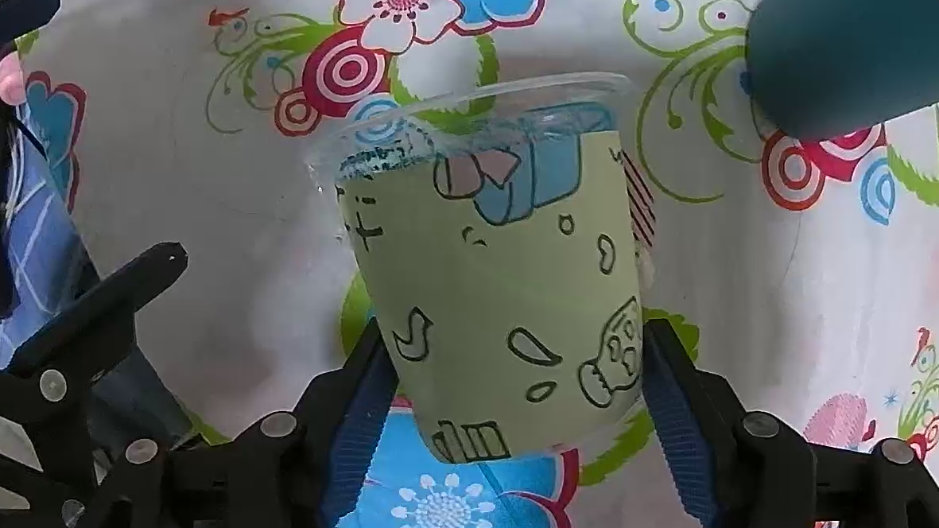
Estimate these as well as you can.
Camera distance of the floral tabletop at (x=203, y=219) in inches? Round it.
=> Approximately 5 inches
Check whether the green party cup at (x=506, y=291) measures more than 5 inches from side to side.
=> No
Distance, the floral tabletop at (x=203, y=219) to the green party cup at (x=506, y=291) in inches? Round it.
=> Approximately 5 inches
